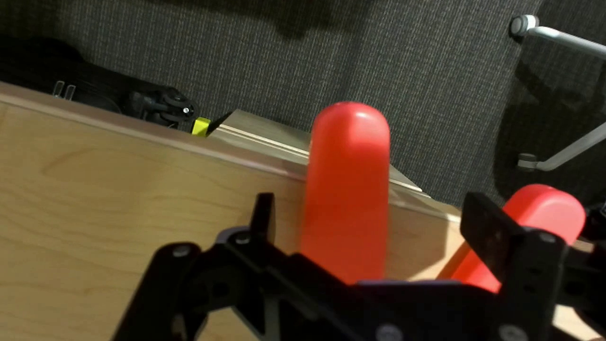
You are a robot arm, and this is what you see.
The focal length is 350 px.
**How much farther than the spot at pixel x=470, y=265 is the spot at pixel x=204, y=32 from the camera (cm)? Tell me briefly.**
I'd say 70.9 centimeters.

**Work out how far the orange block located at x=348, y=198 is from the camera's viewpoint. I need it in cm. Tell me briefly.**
Around 15.9 centimeters.

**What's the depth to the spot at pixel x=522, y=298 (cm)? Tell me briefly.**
It's roughly 8.0 centimeters from the lens.

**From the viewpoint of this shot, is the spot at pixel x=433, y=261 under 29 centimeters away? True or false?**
true

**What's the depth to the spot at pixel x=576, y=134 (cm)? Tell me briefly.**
Roughly 101.8 centimeters.

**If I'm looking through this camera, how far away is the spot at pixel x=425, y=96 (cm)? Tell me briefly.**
It's 96.6 centimeters away.

